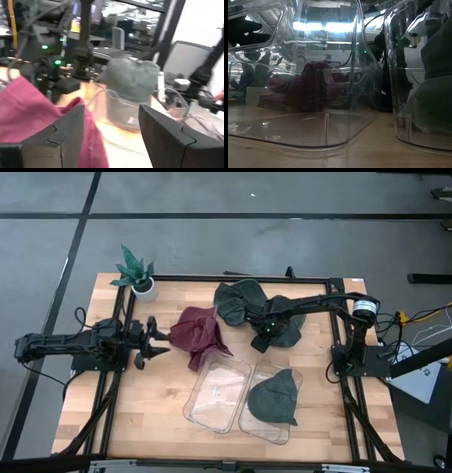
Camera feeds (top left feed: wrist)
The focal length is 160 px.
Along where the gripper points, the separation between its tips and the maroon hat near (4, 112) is 9.6 centimeters.
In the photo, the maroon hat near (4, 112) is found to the left of the gripper.
